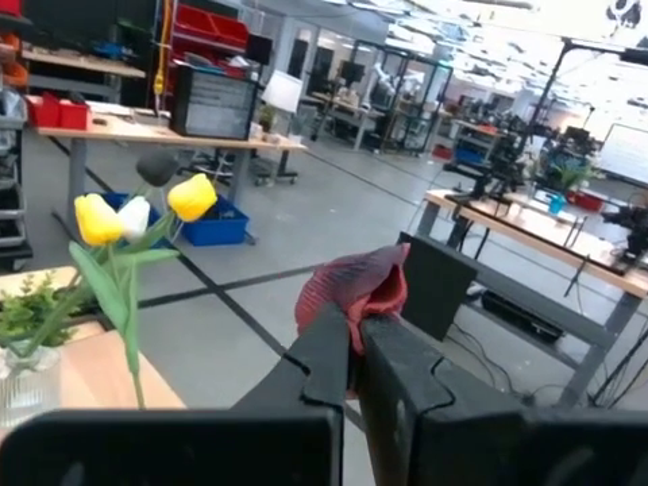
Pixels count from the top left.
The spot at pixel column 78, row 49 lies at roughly 4.180 m from the camera.
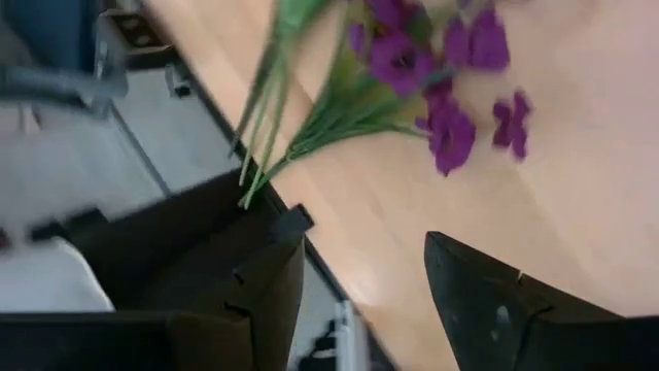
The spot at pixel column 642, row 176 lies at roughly 0.174 m from the camera.
